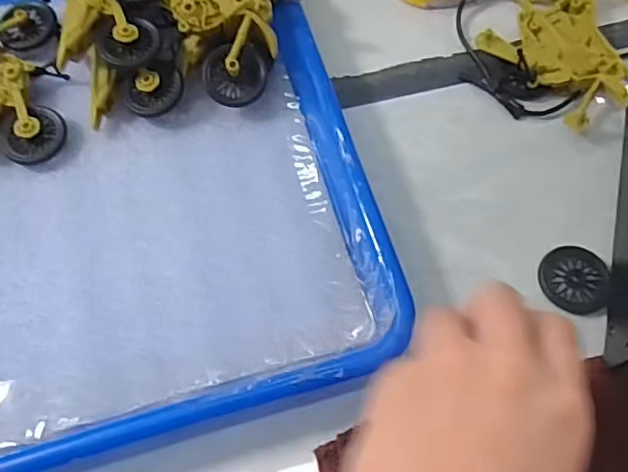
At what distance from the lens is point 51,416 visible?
289 millimetres

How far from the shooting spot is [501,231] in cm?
33.5

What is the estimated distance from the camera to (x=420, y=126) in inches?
14.56

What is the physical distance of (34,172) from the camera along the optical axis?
13.89 inches

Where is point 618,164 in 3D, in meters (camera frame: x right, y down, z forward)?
(0.182, -0.043, 0.346)

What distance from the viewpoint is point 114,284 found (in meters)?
0.32

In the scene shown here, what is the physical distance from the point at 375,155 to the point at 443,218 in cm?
5.8

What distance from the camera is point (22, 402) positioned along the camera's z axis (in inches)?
11.49

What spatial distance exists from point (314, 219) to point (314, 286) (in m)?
0.04

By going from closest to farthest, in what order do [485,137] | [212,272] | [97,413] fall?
[97,413]
[212,272]
[485,137]

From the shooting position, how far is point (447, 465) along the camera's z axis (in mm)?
160

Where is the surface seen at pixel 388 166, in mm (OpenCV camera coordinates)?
(46, -42, 357)

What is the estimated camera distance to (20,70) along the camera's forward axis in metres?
0.36

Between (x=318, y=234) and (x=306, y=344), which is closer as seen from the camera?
(x=306, y=344)

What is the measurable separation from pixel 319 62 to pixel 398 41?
0.07m

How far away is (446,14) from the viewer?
40.5cm

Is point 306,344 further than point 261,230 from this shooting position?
No

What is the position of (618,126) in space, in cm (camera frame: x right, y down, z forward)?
(19.1, -6.8, 36.4)

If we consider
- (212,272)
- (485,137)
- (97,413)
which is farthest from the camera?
(485,137)

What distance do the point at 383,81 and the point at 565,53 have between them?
0.12 metres

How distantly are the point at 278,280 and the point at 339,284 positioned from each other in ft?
0.11

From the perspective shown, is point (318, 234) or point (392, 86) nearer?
point (318, 234)

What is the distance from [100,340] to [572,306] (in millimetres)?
252
